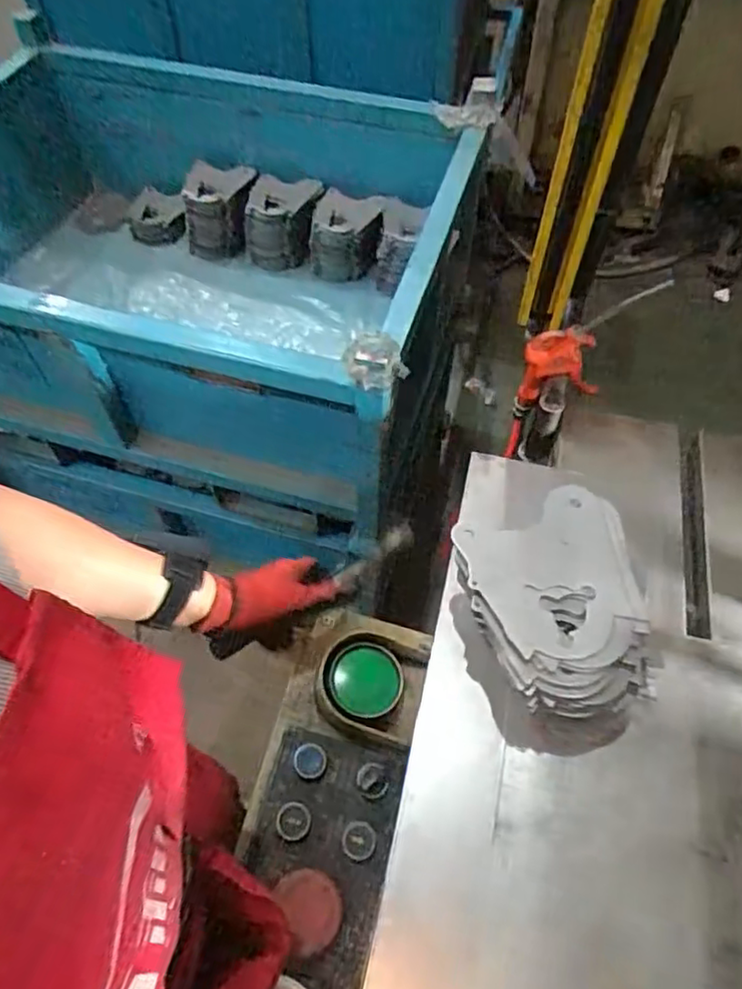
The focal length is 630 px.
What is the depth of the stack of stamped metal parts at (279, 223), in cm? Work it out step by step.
Endpoints: (272, 175), (272, 272)
Real span ≈ 19.9 cm
Span in pixels = 272 − 175 = 97 px
Depth = focal length × real span ÷ span in pixels = 630 × 19.9 ÷ 97 = 129.2 cm
